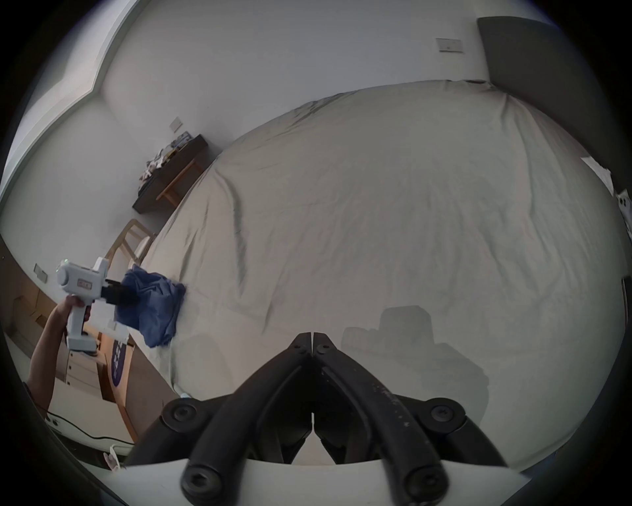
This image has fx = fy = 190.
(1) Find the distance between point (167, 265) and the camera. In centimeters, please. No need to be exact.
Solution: Its depth is about 48 cm.
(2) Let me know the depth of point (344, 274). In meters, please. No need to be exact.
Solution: Looks like 0.23 m.
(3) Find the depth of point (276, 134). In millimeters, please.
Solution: 764 mm from the camera.
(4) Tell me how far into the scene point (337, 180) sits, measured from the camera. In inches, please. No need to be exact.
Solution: 13 in.
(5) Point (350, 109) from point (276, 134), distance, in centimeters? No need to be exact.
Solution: The distance is about 37 cm.
